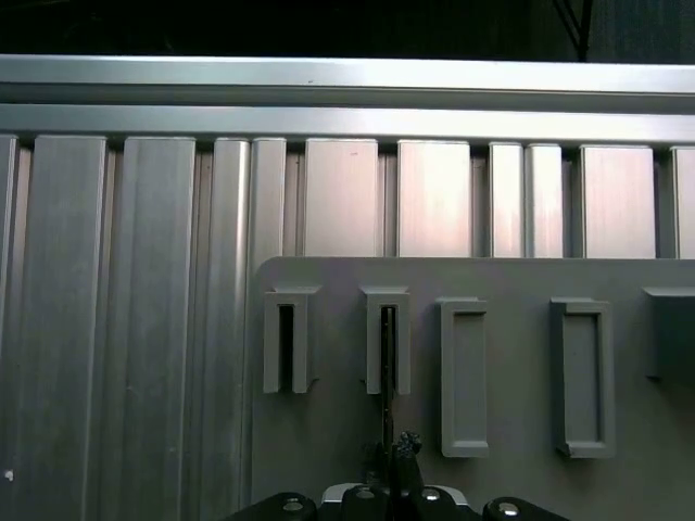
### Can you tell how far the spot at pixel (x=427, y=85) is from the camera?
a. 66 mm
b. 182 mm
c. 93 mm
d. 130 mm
b. 182 mm

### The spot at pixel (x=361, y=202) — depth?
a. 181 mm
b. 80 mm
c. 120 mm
a. 181 mm

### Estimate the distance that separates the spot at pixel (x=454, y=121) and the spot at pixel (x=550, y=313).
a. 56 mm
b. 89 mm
b. 89 mm

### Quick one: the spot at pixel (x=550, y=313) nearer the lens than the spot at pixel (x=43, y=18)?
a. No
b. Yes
b. Yes

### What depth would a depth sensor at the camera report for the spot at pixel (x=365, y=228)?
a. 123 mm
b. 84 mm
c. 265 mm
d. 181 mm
d. 181 mm

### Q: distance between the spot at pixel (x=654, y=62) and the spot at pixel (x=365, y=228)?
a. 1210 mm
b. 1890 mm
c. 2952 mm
a. 1210 mm

